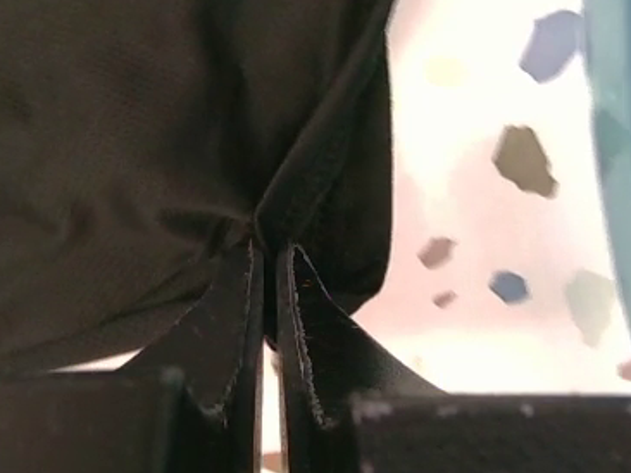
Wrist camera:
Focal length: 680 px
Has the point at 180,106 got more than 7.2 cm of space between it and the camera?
Yes
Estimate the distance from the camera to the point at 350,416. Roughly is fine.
4 cm
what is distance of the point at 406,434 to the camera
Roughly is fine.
3 cm
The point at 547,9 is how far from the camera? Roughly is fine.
14 cm
